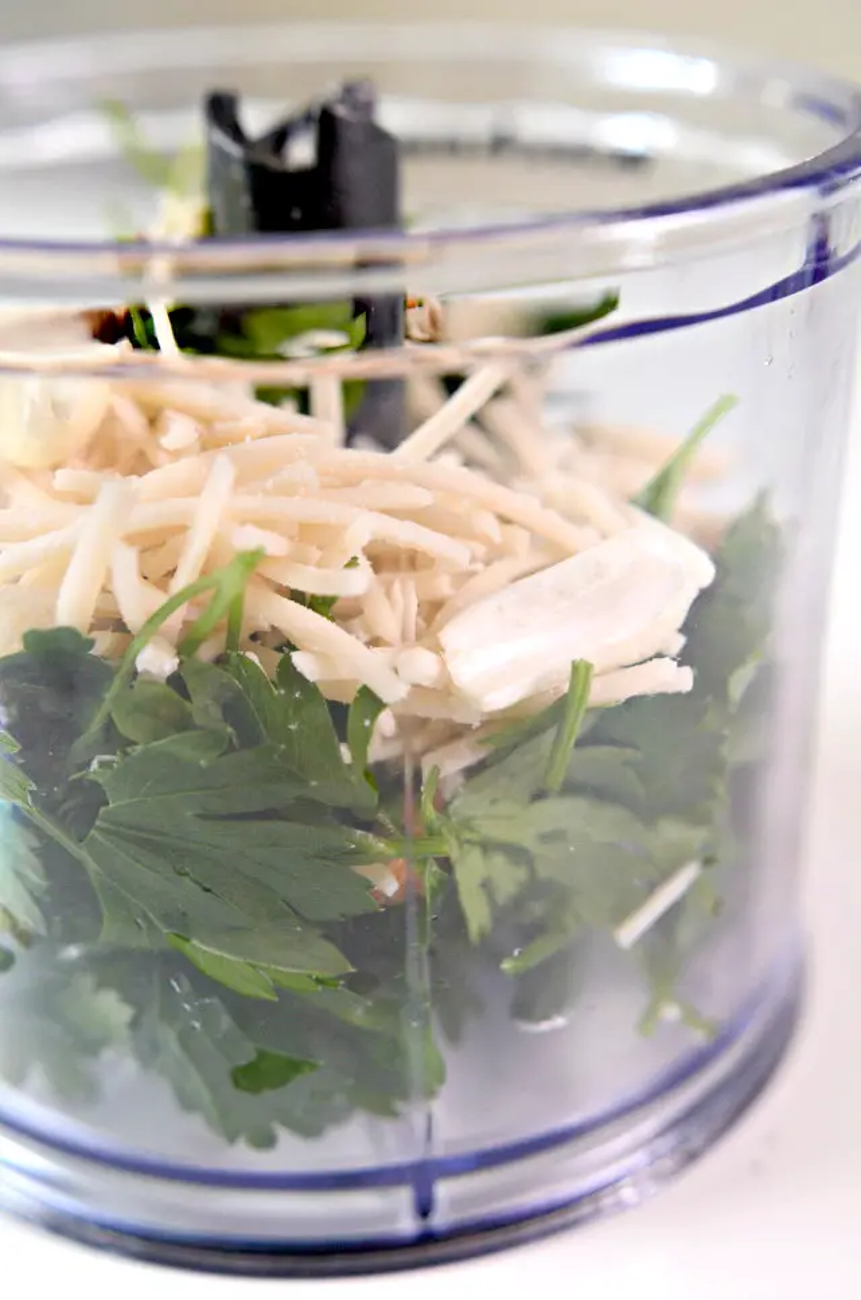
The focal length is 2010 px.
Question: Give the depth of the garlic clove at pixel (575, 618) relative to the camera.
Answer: around 0.199 m

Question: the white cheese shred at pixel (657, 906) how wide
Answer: around 0.003 m

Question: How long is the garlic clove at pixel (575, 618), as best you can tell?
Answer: around 0.028 m

